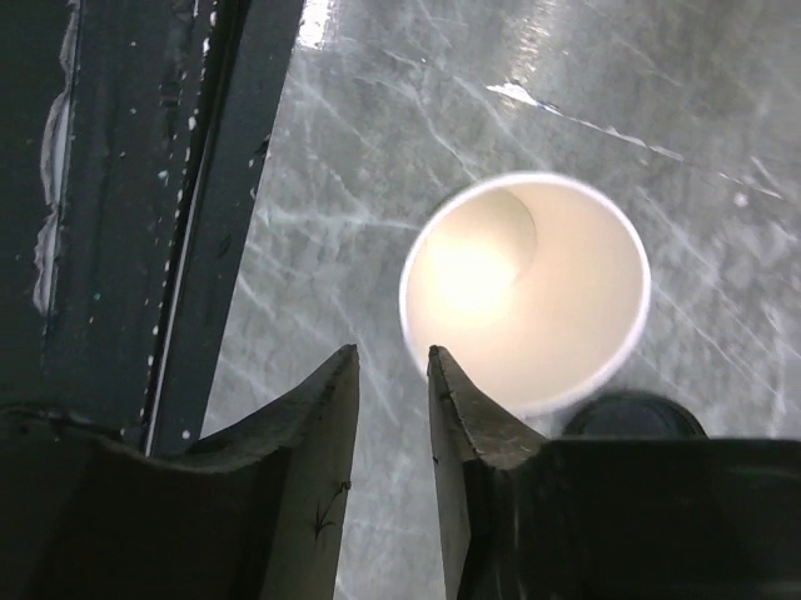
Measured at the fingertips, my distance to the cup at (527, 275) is 144mm.
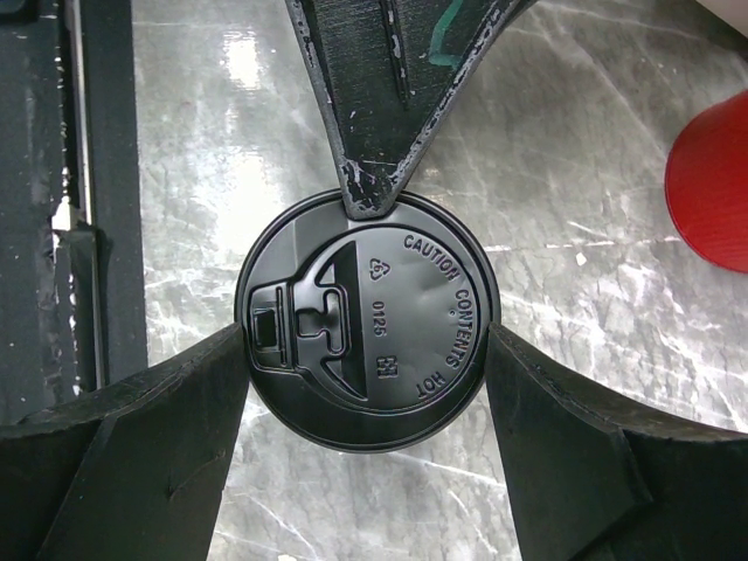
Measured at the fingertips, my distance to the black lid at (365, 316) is 9mm.
